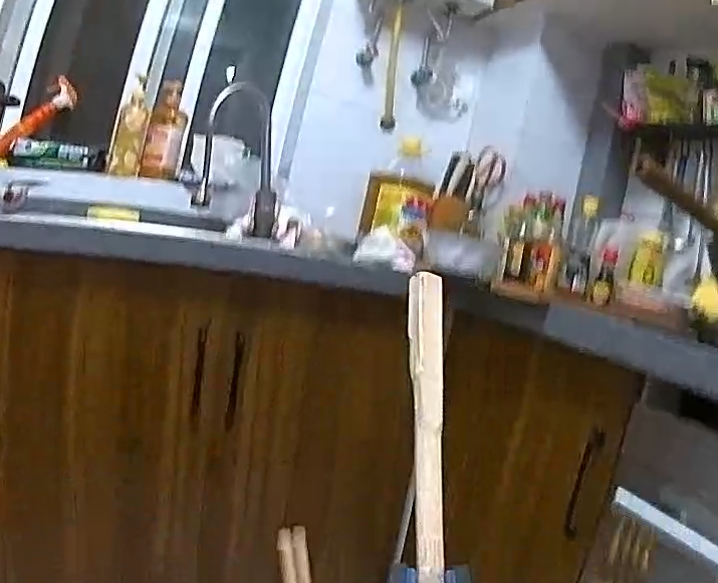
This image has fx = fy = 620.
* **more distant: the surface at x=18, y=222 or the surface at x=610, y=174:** the surface at x=610, y=174
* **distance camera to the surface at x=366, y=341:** 109.0 cm
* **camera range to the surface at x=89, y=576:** 95.2 cm
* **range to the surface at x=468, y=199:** 154.1 cm
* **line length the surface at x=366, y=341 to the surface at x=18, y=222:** 62.2 cm
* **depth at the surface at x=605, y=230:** 140.7 cm
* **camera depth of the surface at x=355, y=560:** 114.5 cm
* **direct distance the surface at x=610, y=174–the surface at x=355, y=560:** 113.1 cm
